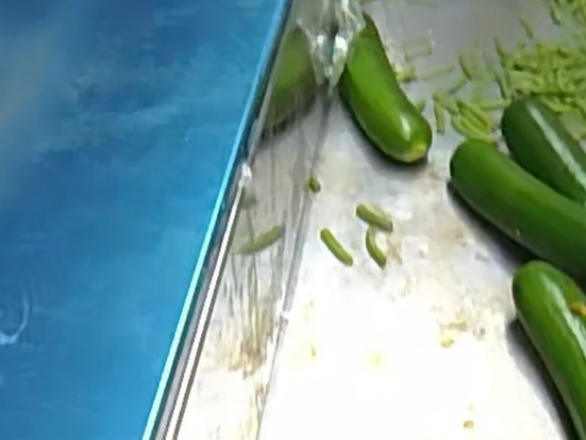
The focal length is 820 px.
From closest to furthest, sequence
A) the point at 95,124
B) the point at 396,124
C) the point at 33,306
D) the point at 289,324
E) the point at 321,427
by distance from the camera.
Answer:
the point at 33,306, the point at 95,124, the point at 321,427, the point at 289,324, the point at 396,124

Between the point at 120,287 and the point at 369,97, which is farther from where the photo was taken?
the point at 369,97

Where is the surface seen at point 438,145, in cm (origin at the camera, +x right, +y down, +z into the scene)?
(9.2, -4.7, 51.9)

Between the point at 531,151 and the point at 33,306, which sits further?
the point at 531,151

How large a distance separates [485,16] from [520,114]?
176 mm

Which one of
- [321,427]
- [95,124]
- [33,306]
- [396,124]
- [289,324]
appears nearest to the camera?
[33,306]

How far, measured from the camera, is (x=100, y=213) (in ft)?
0.81

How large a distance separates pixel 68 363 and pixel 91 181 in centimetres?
6.7

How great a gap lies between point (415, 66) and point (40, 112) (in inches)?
13.80

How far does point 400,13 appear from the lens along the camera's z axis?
0.64 m

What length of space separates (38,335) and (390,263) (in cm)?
26.4

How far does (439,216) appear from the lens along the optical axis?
47.6 centimetres

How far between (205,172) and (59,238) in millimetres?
48

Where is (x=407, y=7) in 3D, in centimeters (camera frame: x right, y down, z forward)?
(8.9, -16.4, 64.0)

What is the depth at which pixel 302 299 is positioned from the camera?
1.444ft

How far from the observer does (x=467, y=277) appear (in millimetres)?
443

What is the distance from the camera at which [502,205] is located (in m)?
0.44

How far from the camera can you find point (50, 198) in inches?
9.98

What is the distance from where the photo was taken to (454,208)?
0.48 metres

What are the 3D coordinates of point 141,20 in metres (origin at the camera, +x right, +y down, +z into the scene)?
(-0.057, -0.075, 0.317)

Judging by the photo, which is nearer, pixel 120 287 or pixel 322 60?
pixel 120 287

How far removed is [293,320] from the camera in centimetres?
43.2

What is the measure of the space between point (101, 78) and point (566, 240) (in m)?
0.24
